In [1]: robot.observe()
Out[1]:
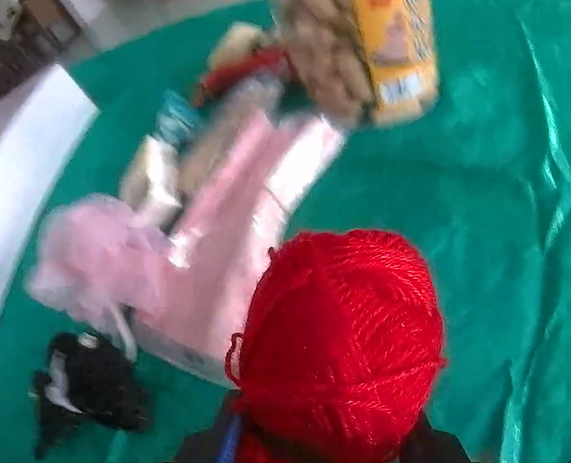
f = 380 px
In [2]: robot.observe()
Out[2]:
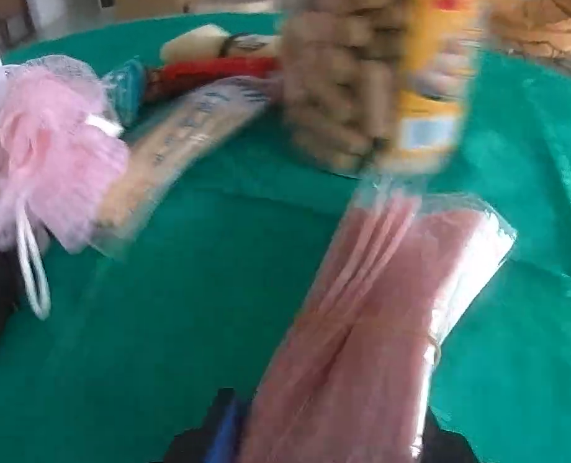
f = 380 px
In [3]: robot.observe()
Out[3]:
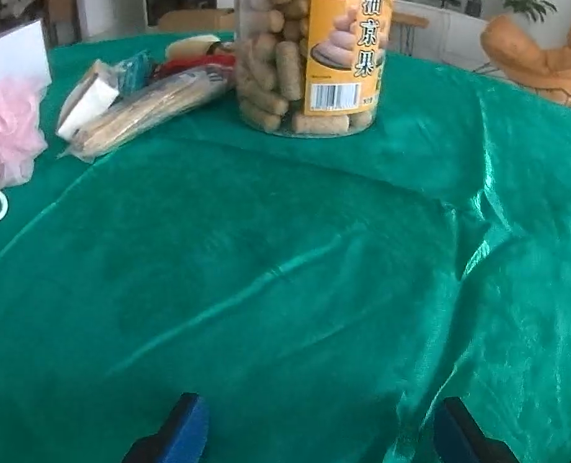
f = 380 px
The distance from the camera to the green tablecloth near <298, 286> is sixteen centimetres.
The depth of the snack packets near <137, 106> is twenty-five centimetres.
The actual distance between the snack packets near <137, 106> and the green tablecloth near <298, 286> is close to eighteen centimetres.
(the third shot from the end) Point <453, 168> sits twenty-three centimetres from the camera.
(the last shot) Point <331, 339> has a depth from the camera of fourteen centimetres.
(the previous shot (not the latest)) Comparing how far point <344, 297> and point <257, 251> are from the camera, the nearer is point <344, 297>.
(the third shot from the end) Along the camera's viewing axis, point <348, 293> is nine centimetres out.
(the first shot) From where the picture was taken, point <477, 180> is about twenty-two centimetres away.
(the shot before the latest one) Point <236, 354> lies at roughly fourteen centimetres from the camera.
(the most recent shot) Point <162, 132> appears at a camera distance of twenty-seven centimetres.
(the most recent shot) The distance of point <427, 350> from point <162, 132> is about twenty-four centimetres.
